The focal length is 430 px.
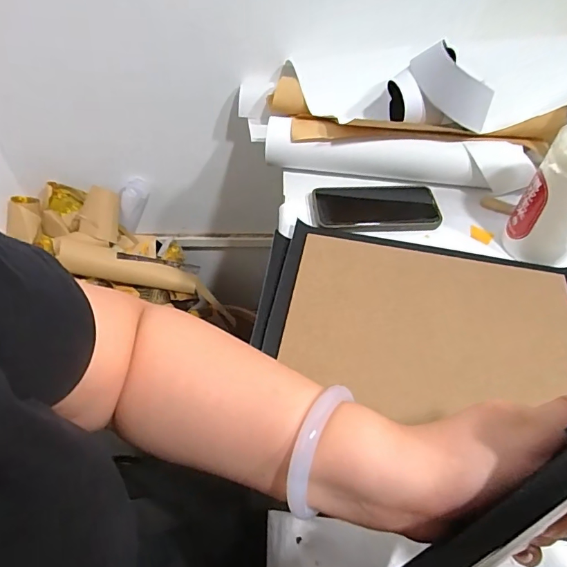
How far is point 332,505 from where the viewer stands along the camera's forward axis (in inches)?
10.25

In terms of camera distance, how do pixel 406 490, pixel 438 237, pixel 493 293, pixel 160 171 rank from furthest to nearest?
pixel 160 171, pixel 438 237, pixel 493 293, pixel 406 490

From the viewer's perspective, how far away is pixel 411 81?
1.781ft

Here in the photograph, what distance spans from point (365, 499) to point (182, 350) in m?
0.155

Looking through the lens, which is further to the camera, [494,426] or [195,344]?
[195,344]

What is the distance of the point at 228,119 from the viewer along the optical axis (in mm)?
771

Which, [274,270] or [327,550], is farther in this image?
[274,270]

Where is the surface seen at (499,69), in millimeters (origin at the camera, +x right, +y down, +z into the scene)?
(311, -308, 621)

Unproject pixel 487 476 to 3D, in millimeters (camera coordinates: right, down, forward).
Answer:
(104, 99, 220)

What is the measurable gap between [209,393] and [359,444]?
0.335ft

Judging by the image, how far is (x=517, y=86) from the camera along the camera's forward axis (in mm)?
614

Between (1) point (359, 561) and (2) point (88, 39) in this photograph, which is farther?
(2) point (88, 39)

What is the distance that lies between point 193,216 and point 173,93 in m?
0.272

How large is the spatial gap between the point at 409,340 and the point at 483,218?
238 mm

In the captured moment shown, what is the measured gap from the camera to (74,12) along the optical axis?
1.931 ft

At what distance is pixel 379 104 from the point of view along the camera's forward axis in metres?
0.633

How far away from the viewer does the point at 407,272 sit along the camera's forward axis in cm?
48.9

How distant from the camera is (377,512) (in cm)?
24.4

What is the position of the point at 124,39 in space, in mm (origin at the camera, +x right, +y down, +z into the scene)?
(-233, -358, 632)

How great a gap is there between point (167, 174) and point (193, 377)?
25.77 inches

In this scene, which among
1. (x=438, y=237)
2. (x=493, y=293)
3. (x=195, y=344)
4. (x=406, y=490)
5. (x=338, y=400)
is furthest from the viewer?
(x=438, y=237)

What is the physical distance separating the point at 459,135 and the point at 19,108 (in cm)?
71.3

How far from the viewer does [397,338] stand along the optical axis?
0.440 metres
